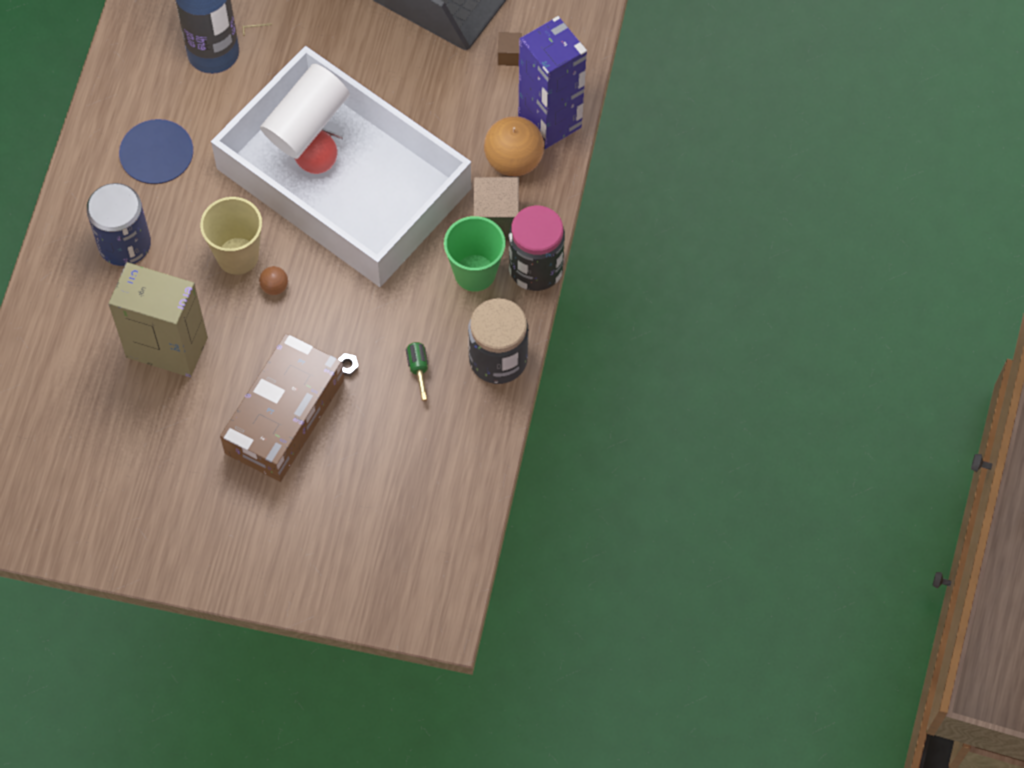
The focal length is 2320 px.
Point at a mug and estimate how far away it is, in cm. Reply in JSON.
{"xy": [305, 111], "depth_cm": 315.2}
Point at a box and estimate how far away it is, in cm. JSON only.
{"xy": [496, 201], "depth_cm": 318.3}
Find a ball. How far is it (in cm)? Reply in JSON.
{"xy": [273, 280], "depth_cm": 316.2}
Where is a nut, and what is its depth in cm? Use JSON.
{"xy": [351, 360], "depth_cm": 314.4}
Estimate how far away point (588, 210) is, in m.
4.200
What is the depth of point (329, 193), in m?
3.259
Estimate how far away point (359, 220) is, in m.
3.242
